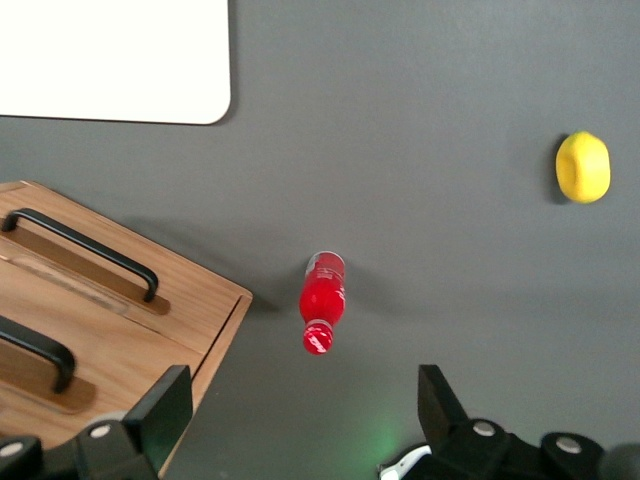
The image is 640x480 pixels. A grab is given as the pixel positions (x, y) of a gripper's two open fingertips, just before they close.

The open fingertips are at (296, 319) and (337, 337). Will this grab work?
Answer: Yes

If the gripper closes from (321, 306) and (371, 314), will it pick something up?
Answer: No

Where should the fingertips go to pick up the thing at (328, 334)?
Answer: [[294, 324], [343, 328]]

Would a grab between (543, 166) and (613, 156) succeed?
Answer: Yes

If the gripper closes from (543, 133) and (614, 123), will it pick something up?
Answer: No

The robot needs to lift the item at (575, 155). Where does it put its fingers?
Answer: [[544, 176], [612, 164]]

